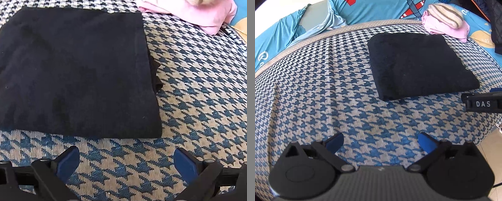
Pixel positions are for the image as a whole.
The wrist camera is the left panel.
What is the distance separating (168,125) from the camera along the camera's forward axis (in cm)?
22.2

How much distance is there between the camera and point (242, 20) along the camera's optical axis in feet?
1.293

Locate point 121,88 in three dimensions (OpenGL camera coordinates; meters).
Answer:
(-0.002, 0.014, -0.215)

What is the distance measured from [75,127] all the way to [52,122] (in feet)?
0.078

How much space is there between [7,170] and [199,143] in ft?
0.685

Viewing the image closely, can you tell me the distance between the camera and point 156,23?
358 millimetres

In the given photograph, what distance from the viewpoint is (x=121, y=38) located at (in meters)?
0.263

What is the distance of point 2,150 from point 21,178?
0.120m

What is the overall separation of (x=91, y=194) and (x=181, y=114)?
0.488 feet

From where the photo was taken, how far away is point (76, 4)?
1.169ft

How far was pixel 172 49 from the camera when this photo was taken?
1.033ft

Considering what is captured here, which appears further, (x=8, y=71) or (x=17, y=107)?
(x=8, y=71)

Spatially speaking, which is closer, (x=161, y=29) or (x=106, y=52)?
(x=106, y=52)

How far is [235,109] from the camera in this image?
0.856 feet

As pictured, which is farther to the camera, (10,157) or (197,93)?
(197,93)

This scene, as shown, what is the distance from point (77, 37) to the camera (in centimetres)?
25.1

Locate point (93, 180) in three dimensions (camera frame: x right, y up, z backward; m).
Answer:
(-0.031, -0.081, -0.173)
